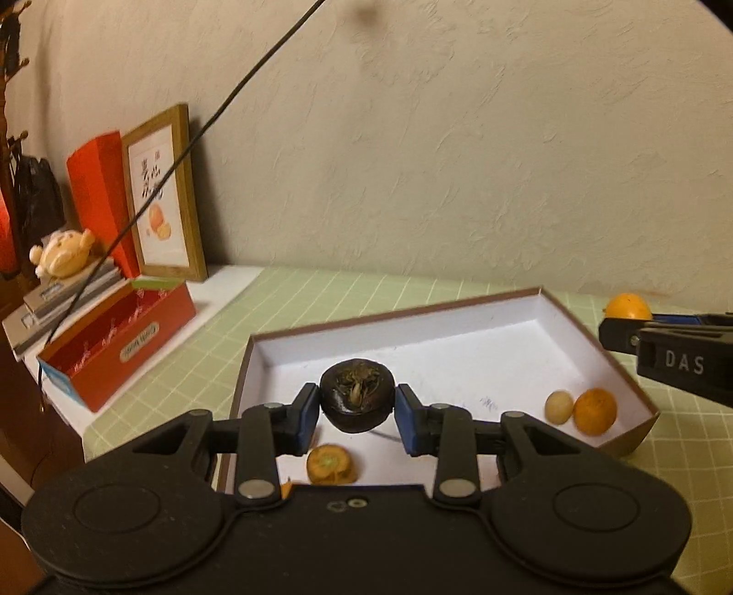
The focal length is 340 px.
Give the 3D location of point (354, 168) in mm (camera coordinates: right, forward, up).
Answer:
(-8, 477, 210)

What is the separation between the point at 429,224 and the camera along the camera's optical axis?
0.479 meters

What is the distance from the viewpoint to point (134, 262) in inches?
27.50

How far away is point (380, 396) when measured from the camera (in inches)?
5.77

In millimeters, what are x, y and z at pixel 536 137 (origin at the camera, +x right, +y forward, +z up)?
(225, 353, 221)

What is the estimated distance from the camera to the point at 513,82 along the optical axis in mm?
325

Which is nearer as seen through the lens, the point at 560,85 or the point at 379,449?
the point at 379,449

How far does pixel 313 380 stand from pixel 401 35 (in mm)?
447

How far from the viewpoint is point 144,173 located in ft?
1.898

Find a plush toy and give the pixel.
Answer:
(62, 254)

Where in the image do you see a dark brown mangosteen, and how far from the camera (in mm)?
[357,396], 146 mm

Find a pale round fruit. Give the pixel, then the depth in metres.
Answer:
(559, 406), 0.237 metres

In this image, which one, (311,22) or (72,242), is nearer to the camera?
(311,22)

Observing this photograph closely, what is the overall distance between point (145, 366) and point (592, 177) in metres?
0.646

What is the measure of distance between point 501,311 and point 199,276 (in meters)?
0.530

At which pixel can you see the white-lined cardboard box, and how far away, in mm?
(458,348), 354 mm

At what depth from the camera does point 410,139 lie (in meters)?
0.422

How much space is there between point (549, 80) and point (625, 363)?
0.348 metres

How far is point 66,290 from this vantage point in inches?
22.54

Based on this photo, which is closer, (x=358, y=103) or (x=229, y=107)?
(x=358, y=103)

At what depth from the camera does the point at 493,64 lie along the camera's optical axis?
1.059ft

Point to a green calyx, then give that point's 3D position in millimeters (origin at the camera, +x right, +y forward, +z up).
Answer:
[327,461], at (-23, 228, -109)

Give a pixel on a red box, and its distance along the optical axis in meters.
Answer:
(119, 343), 0.360 meters
